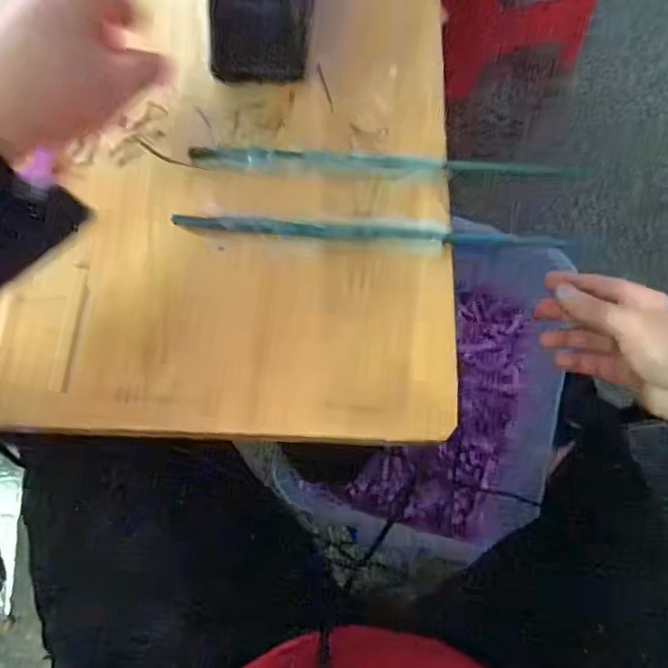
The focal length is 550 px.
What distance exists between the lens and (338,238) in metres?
0.313

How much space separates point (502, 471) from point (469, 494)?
0.064 meters

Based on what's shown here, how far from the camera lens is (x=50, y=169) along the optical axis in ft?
1.069

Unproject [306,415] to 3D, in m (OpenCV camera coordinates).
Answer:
(-0.014, 0.042, 0.286)

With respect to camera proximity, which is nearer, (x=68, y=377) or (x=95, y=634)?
(x=68, y=377)

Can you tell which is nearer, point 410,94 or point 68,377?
point 68,377

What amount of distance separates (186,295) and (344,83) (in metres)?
0.177

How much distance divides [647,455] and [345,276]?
0.834 ft

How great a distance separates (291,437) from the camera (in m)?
0.285

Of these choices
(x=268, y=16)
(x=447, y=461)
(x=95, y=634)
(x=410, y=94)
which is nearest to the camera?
(x=268, y=16)

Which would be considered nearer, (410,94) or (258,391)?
(258,391)

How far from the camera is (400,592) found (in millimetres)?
505

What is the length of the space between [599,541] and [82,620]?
0.387 m

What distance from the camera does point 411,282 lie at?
30.7 centimetres

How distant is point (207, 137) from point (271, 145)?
0.132 ft

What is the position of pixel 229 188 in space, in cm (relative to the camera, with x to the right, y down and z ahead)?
(-6.1, -8.6, 32.4)

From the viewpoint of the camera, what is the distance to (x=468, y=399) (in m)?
0.819

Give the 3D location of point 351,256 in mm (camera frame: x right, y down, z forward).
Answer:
(10, -44, 310)

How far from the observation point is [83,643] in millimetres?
407

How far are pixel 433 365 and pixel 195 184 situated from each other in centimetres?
17.3

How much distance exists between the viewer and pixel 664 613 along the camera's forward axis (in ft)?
1.189

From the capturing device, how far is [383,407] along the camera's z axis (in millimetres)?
286

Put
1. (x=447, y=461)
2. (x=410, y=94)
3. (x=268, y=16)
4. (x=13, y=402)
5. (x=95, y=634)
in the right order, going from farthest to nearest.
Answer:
(x=447, y=461), (x=95, y=634), (x=410, y=94), (x=268, y=16), (x=13, y=402)
